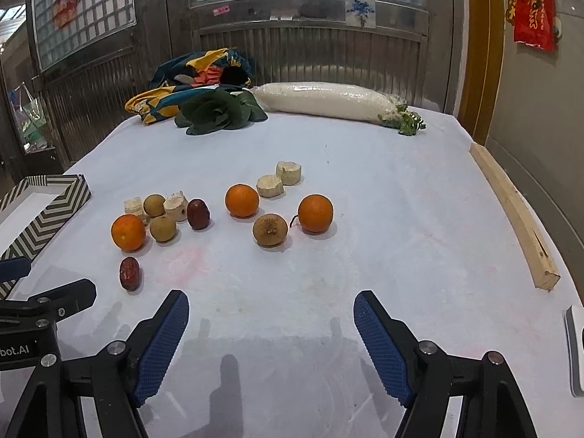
Horizontally in the photo, is the path from the chevron-patterned box at 60,210 to the brown round fruit at 270,229 to the right or to the left?
[A] left [B] right
Answer: B
Can you confirm whether the brown round fruit at 270,229 is wider than 0.6 inches?
[A] Yes [B] No
Answer: A
